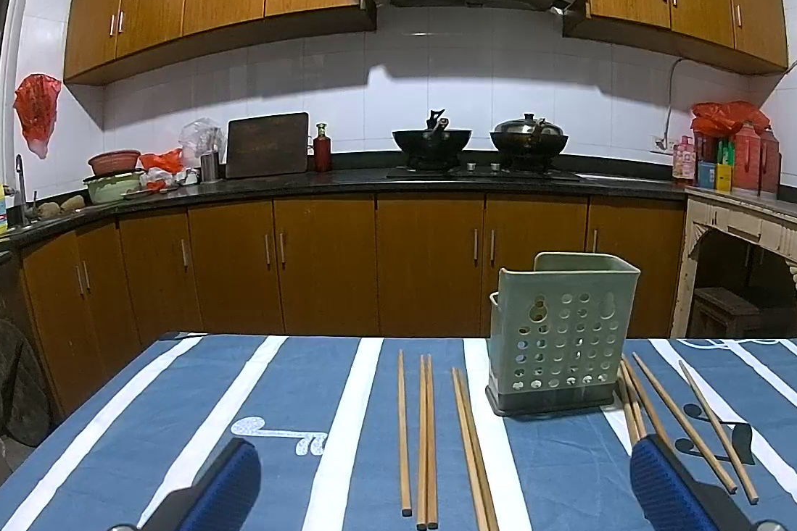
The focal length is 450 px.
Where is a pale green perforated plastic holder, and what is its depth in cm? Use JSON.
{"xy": [558, 340], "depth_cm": 39.5}
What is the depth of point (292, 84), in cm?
181.2
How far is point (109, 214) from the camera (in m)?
1.398
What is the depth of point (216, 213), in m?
1.467
